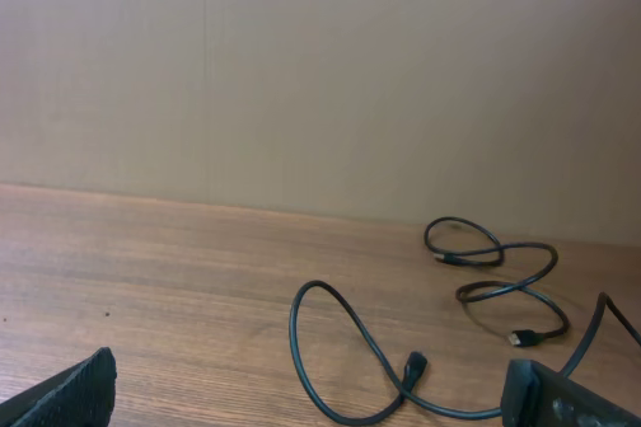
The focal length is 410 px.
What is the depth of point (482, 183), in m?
0.596
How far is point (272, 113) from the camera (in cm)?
58.3
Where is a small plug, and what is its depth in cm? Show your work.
Position in the image: (524, 338)
Edge pixels: (508, 338), (542, 338)
Apparent span = 542 - 508 = 34 px
True span ~ 3.3 cm
Depth = focal length * true span / apparent span = 410 * 3.3 / 34 = 39.8 cm
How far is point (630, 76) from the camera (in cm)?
51.7
